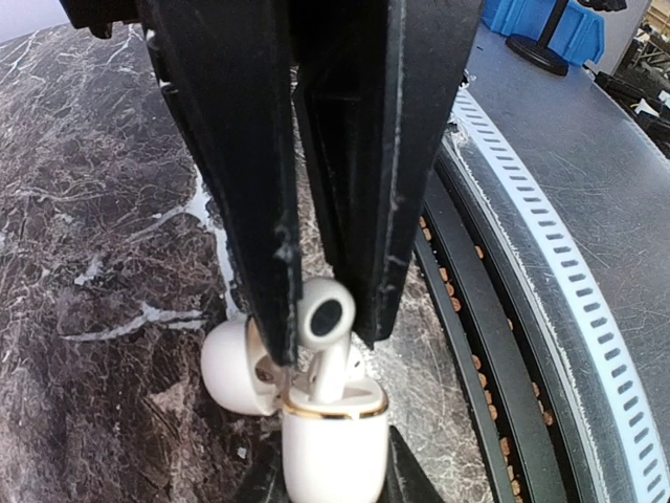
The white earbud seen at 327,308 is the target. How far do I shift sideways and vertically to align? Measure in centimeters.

left 0.2 cm and up 5.3 cm

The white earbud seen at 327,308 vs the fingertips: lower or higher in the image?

higher

